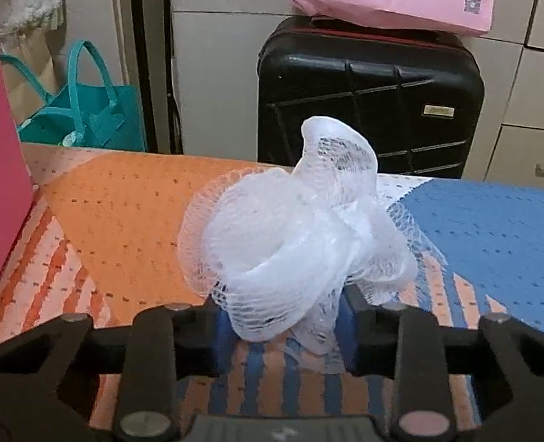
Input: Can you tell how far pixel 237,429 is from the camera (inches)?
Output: 2.5
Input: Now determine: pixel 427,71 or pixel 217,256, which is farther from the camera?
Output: pixel 427,71
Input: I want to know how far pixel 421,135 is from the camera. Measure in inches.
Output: 27.2
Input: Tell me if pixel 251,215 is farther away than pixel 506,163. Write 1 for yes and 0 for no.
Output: 0
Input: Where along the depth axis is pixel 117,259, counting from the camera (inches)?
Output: 7.3
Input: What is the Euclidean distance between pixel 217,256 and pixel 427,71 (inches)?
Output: 24.3
